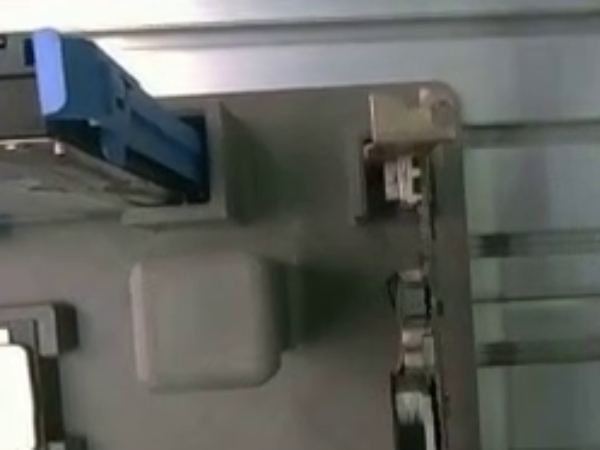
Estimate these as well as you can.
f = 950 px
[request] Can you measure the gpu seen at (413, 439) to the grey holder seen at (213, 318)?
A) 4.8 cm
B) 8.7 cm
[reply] B)
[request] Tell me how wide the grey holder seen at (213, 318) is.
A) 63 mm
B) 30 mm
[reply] B)
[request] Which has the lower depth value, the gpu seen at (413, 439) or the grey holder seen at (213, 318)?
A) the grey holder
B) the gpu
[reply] A)
